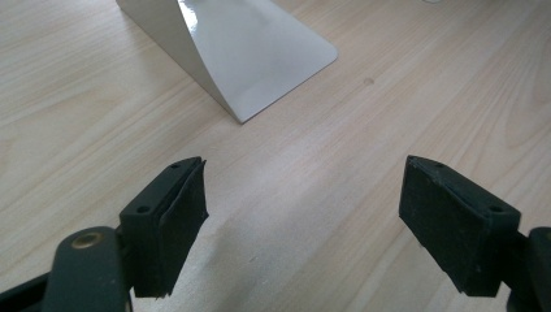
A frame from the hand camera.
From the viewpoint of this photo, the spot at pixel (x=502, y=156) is 14.9 cm away.
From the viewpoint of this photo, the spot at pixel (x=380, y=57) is 18.2 cm away.
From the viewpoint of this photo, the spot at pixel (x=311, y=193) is 13.6 cm away.
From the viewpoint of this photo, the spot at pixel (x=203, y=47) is 18.1 cm away.
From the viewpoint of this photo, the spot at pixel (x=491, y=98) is 16.9 cm away.
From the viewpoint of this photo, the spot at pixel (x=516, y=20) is 20.6 cm away.
